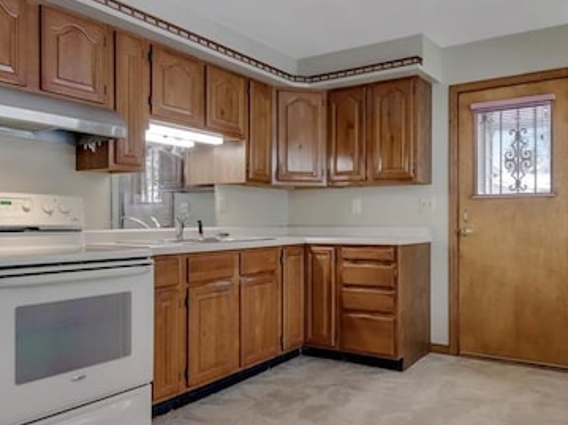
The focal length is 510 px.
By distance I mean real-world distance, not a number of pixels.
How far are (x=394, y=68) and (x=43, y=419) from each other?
2976 mm

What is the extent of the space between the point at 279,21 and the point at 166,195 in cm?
144

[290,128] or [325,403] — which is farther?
[290,128]

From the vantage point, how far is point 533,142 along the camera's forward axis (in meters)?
3.46

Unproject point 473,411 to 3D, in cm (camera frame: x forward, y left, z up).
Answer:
(261, -103, -108)

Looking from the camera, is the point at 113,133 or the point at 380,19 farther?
the point at 380,19

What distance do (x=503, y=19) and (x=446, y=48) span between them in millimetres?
571

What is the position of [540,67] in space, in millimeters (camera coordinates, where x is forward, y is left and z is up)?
(3410, -1807, 1025)

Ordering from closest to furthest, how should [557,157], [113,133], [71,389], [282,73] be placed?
[71,389]
[113,133]
[557,157]
[282,73]

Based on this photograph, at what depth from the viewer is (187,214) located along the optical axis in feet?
12.6

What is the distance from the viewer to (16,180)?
2772 mm

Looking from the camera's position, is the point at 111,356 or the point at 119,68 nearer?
the point at 111,356

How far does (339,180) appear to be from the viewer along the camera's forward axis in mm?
4081

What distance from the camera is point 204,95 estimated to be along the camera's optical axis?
3445mm

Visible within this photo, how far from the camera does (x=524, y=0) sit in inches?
118

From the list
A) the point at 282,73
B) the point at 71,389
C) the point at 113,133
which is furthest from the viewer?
the point at 282,73

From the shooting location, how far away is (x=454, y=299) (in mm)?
3732

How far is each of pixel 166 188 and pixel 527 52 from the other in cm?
275

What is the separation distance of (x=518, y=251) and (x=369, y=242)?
3.54ft

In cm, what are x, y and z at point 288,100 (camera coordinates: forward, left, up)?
(411, -5, 90)

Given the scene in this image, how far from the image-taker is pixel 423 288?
147 inches

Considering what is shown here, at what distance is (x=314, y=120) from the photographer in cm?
414

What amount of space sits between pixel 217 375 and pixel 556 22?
3191 mm
